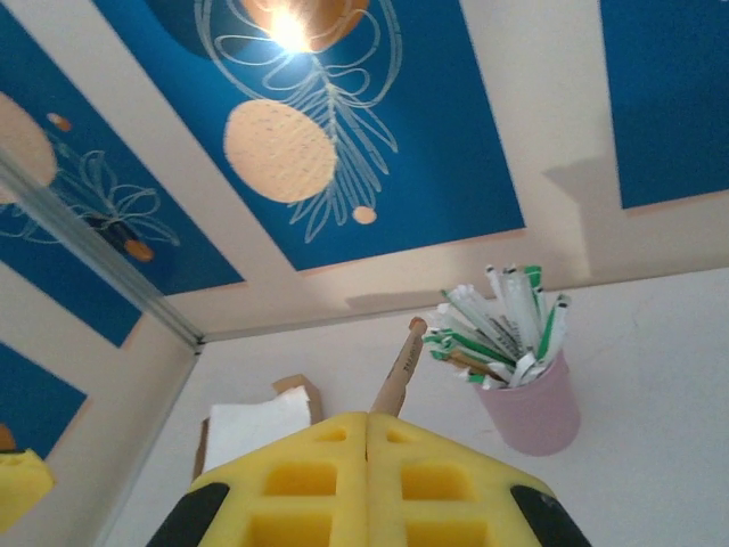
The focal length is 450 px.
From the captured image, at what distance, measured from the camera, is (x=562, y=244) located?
2.184 feet

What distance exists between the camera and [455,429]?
629mm

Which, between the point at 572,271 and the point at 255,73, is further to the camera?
the point at 572,271

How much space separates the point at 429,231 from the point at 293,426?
1.257 ft

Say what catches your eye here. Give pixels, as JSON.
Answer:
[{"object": "wooden stirrer", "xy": [399, 367]}]

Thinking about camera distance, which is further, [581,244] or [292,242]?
[292,242]

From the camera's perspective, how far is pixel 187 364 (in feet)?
3.572

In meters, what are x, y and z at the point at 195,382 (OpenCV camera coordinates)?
(-0.360, 0.234, 0.962)

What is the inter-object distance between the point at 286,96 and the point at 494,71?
0.263 m

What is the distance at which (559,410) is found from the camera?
0.507 m

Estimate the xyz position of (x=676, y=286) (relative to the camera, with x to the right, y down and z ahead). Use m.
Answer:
(0.445, 0.018, 0.629)

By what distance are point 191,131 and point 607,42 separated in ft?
1.794

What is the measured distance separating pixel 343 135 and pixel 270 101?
10.6 centimetres

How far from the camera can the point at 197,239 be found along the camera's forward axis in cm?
84.1

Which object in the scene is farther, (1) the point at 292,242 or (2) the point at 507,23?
(1) the point at 292,242

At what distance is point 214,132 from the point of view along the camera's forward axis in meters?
0.653

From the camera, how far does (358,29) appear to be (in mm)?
505

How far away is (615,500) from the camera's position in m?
0.488
